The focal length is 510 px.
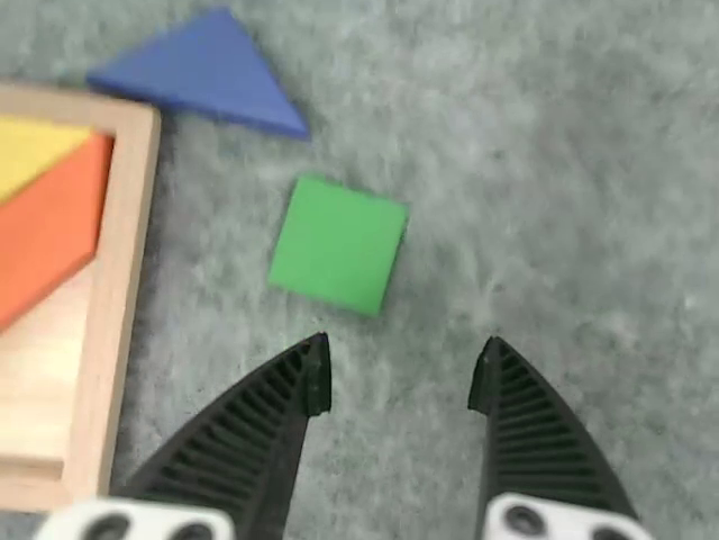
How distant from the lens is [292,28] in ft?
0.572

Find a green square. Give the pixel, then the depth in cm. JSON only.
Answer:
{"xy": [338, 243], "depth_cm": 16.1}

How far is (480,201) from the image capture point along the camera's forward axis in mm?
175

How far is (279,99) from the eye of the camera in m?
0.160

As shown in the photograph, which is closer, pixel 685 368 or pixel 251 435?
pixel 251 435

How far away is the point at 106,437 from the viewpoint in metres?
0.157

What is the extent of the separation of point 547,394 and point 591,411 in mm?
85

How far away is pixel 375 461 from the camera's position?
0.545 ft

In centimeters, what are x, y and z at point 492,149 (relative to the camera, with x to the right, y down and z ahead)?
(4.8, -4.0, 17.7)

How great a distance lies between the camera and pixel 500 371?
111 mm

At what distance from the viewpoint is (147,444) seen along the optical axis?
16.4cm

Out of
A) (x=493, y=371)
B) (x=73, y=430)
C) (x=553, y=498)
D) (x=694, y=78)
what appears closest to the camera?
(x=553, y=498)

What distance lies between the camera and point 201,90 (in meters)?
0.158

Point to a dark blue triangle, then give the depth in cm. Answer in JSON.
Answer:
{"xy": [203, 70], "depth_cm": 15.9}

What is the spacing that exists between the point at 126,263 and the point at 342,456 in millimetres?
91

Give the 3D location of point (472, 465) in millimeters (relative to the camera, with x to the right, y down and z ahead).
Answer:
(39, 66, 169)

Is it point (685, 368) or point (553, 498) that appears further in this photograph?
point (685, 368)

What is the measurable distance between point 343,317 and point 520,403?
76 mm

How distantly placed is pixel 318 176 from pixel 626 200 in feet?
0.353
